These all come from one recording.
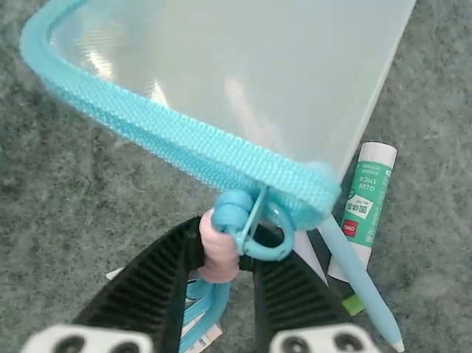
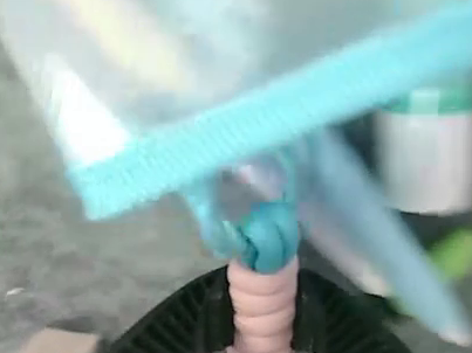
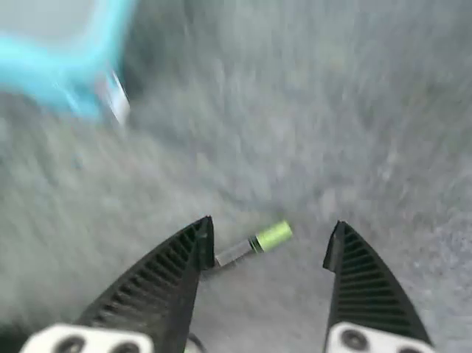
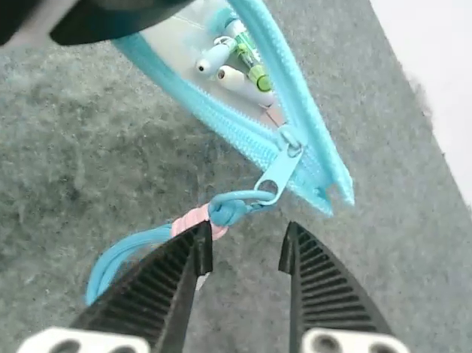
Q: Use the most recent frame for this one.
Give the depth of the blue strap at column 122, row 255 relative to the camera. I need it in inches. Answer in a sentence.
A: The z-distance from the camera to the blue strap at column 122, row 255 is 8in.
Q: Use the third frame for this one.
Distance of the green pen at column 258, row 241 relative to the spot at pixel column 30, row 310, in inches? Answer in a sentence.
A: The Euclidean distance from the spot at pixel column 30, row 310 to the green pen at column 258, row 241 measures 8in.
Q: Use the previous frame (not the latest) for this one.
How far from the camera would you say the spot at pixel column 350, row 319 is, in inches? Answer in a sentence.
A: Looking through the camera, the spot at pixel column 350, row 319 is about 3in away.
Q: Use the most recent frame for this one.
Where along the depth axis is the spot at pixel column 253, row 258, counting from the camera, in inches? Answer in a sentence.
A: The camera sees the spot at pixel column 253, row 258 at a depth of 10in.
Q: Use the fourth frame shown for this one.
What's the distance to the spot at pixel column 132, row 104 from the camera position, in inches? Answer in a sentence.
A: The distance between the lens and the spot at pixel column 132, row 104 is 10in.
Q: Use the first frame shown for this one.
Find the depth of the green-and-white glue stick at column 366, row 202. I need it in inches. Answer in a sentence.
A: The green-and-white glue stick at column 366, row 202 sits 7in from the camera.
